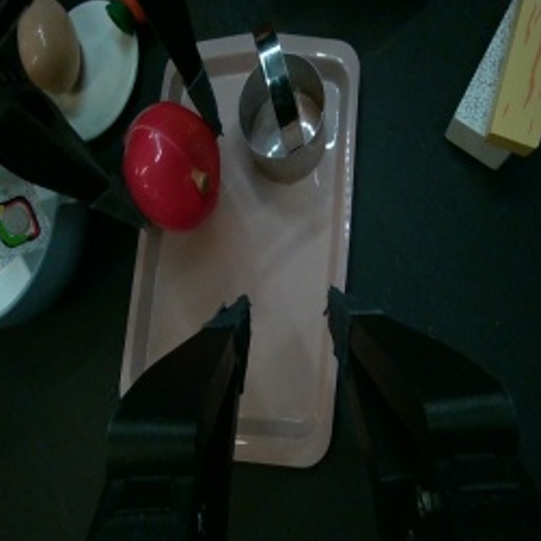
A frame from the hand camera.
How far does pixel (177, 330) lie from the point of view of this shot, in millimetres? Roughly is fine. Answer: 255 millimetres
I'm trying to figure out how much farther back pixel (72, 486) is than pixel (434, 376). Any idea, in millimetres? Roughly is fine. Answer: 179 millimetres
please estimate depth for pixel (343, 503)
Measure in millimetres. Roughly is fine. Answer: 210 millimetres
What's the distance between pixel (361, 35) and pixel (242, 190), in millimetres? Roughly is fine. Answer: 126 millimetres
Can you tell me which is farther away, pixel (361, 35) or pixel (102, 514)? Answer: pixel (361, 35)
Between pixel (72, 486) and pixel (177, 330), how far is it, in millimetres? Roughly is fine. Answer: 123 millimetres
